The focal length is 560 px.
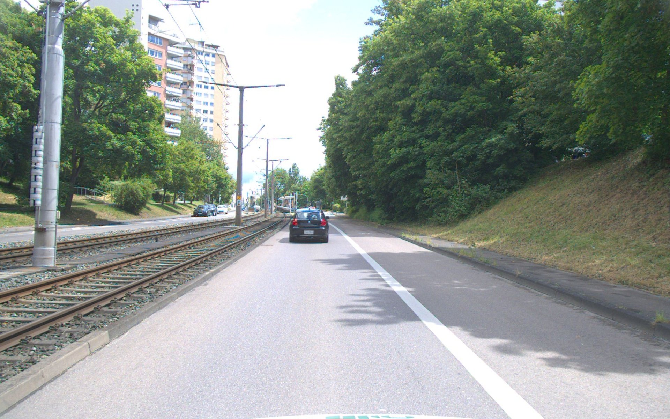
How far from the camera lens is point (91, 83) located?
122 ft

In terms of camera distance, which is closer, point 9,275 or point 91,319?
point 91,319

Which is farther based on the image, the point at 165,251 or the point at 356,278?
the point at 165,251

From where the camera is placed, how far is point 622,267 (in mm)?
11787

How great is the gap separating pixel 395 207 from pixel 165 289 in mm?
38585

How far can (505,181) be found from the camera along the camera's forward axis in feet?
101

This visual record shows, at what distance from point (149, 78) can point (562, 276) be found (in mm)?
35757

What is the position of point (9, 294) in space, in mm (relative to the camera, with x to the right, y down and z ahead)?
(-4998, 1268, 8496)

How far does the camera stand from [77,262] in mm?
13765

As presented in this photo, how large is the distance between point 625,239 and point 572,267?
191cm

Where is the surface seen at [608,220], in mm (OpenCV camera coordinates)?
(7867, 414, 16514)

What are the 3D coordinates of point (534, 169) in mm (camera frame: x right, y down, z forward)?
(10956, -1970, 31798)

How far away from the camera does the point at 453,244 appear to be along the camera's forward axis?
862 inches

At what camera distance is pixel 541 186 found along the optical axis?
92.7ft

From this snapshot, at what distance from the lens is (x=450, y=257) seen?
18.0 meters

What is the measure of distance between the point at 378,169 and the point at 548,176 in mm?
14690

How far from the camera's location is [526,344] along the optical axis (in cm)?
647

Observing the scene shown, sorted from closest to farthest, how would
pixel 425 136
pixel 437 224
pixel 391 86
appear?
pixel 437 224 → pixel 425 136 → pixel 391 86

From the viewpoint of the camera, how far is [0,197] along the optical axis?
45436 millimetres

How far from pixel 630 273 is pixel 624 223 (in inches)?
203

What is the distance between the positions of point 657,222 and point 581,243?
1.96 m

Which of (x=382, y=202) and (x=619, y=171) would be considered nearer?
(x=619, y=171)

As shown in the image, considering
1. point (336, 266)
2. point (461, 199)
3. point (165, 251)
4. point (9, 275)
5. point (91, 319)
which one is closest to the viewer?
point (91, 319)
